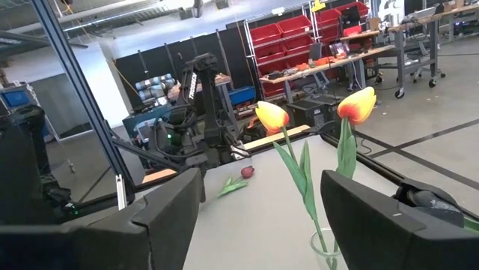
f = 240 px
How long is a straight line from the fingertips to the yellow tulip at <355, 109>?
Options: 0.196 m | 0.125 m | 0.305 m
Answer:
0.196 m
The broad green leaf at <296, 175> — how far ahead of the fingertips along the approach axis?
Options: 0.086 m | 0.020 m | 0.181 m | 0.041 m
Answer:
0.181 m
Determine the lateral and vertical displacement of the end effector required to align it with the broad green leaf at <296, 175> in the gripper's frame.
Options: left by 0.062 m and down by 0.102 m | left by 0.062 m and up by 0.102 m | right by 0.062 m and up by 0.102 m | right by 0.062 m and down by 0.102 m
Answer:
right by 0.062 m and down by 0.102 m
